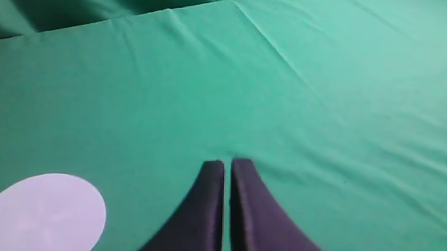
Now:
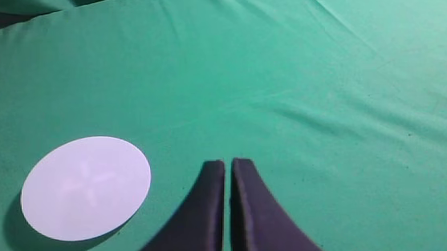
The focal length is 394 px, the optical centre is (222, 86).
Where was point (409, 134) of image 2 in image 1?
[345, 181]
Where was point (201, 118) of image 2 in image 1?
[157, 157]
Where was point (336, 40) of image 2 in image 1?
[287, 85]
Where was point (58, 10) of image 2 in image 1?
[19, 34]
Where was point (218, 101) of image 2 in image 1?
[175, 141]
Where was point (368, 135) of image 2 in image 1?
[310, 181]
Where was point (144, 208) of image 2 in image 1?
[97, 249]
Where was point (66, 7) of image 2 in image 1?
[27, 32]
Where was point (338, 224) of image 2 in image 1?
out of view
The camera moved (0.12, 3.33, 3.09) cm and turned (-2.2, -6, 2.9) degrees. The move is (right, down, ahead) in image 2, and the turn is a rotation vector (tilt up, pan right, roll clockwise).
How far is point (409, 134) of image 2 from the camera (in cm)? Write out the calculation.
Match in image 1: (345, 181)
Lens distortion: small
With the camera's turn undone = (345, 181) rotated by (2.2, 6, -2.9) degrees = (395, 161)
Parallax in y = 161 - 134 = 27 px
Pixels from centre = 161 - 86 = 75 px
Depth = (focal length * move down - pixels from centre * move ahead) / parallax = (394 * 3.33 - 75 * 3.09) / 27 = (1312.02 - 231.75) / 27 = 1080.27 / 27 = 40.0 cm
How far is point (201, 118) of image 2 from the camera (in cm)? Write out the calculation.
Match in image 1: (157, 157)
Lens distortion: small
With the camera's turn undone = (157, 157) rotated by (2.2, 6, -2.9) degrees = (202, 143)
Parallax in y = 143 - 118 = 25 px
Pixels from centre = 143 - 86 = 57 px
Depth = (focal length * move down - pixels from centre * move ahead) / parallax = (394 * 3.33 - 57 * 3.09) / 25 = (1312.02 - 176.13) / 25 = 1135.89 / 25 = 45.4 cm
